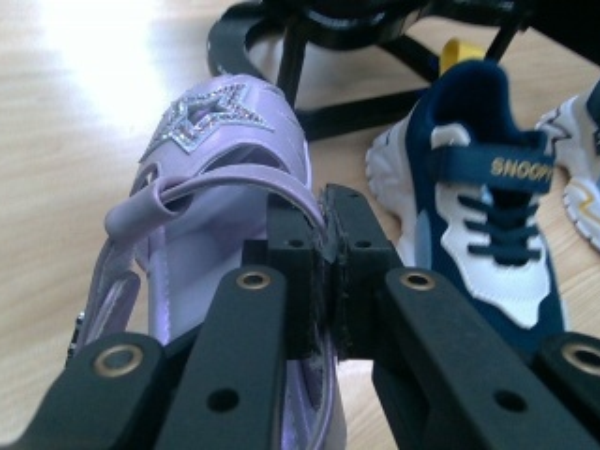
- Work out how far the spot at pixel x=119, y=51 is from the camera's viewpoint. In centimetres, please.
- 37.3 cm
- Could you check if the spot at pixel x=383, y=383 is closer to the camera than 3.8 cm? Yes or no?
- no
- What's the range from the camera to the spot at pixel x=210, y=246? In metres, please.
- 0.120 m
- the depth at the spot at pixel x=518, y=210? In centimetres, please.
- 22.0 cm
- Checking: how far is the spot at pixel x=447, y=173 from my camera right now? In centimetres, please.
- 21.4 cm
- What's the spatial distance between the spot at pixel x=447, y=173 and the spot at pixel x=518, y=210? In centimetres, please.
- 4.4 cm
